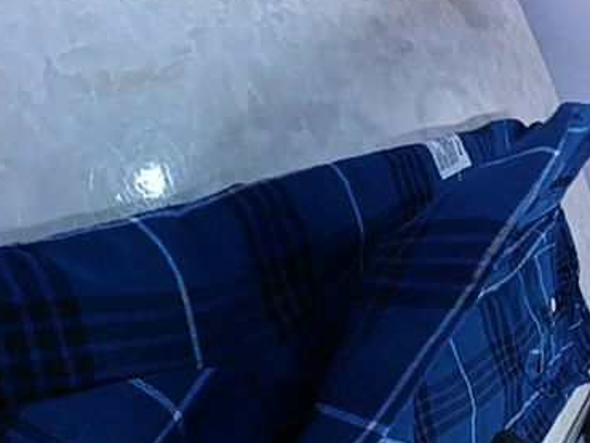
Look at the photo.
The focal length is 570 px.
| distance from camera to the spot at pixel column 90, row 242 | 19.1 centimetres. |
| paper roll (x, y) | No paper roll in this image. |
